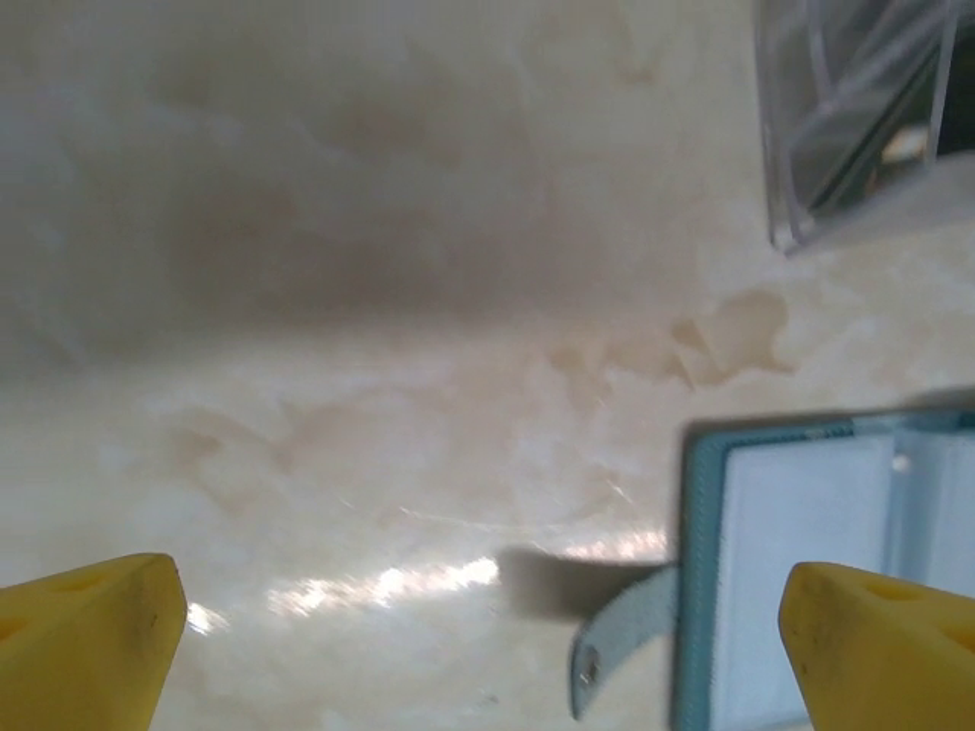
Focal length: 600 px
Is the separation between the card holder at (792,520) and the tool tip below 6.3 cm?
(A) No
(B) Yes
(A) No
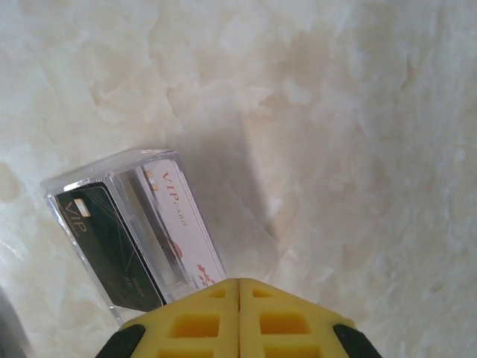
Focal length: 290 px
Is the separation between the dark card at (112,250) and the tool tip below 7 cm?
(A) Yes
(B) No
(B) No
